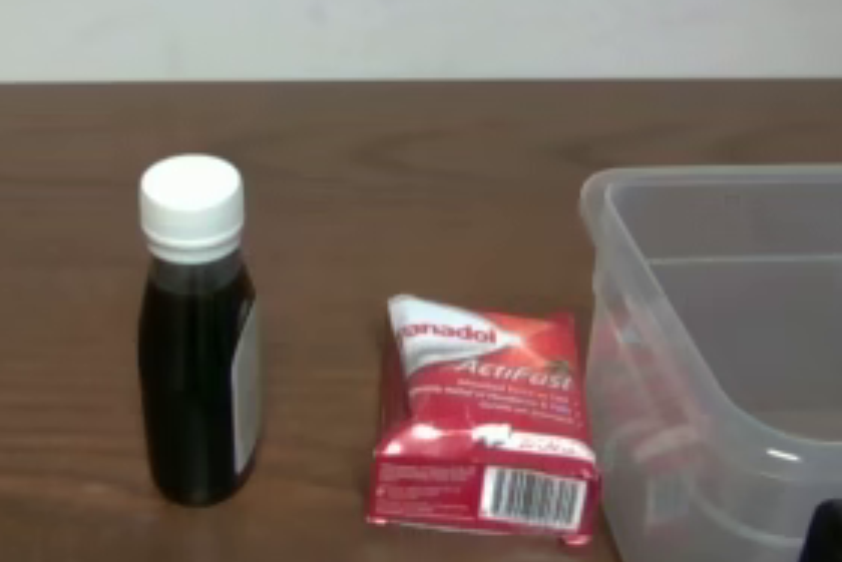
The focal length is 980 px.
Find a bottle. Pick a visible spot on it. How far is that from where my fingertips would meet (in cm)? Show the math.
Where the fingertips would meet: at (300, 558), depth: about 9.5 cm
Bottle: at (199, 371), depth: about 29.3 cm
Forward = object depth - fingertip depth = 29.3 - 9.5 = 19.8 cm
Right of the fingertips: about -3.2 cm
Down from the fingertips: about 1.4 cm
Distance = sqrt(forward^2 + right^2 + down^2) = sqrt(19.8^2 + (-3.2)^2 + 1.4^2) = 20.1 cm
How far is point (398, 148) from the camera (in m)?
0.545
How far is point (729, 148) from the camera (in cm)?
54.4
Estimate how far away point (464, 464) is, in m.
0.299
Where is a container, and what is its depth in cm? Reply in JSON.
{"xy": [789, 274], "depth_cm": 31.4}
